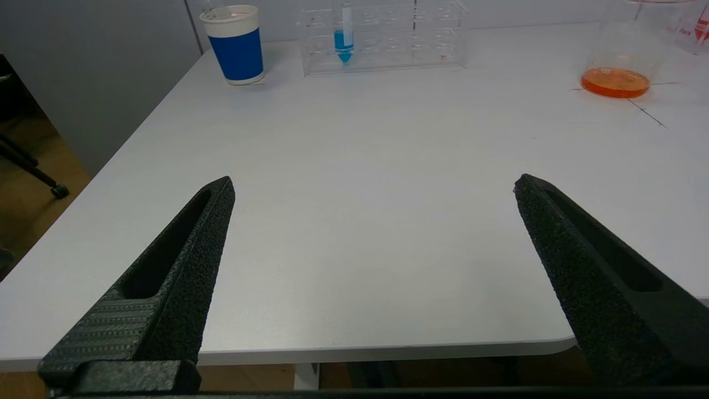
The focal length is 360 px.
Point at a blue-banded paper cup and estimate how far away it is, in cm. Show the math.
Position in the image: (230, 21)
Edge pixels: (212, 47), (260, 42)
Size in the image = √((260 − 212)² + (47 − 42)²) = 48 px
True size ≈ 6.5 cm
Distance from the camera = focal length × true size / size in the image = 360 × 6.5 / 48 = 48.8 cm
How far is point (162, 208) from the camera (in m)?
0.324
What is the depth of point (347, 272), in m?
0.256
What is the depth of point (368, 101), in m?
0.450
